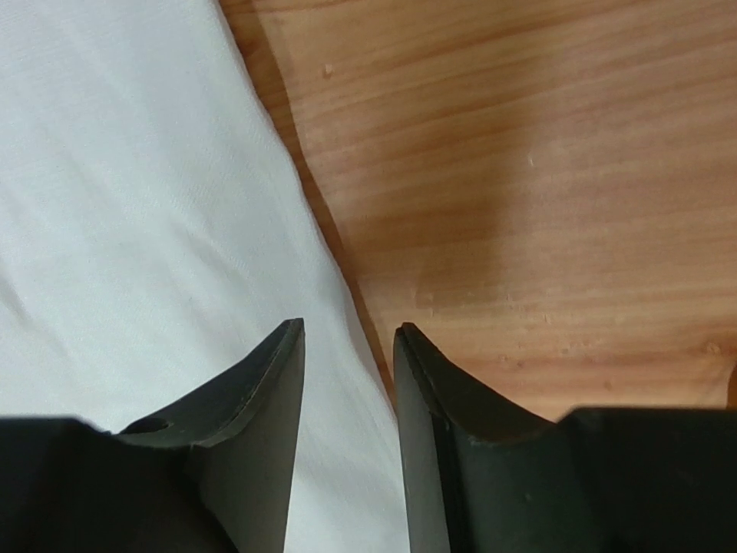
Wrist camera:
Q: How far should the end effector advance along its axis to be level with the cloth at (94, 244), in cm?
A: 3.9
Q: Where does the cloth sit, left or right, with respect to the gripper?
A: left
